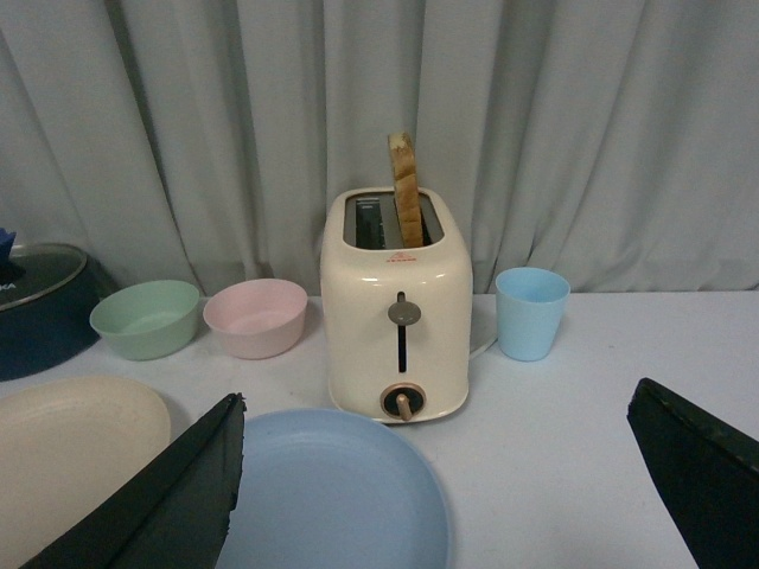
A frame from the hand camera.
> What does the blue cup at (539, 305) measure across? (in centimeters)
About 6.4 centimeters
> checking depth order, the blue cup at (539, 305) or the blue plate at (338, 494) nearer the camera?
The blue plate
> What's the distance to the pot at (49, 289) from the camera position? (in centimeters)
About 49.7 centimeters
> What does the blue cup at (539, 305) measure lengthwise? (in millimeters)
About 101 millimeters
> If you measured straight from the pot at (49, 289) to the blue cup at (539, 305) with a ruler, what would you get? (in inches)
About 20.0 inches
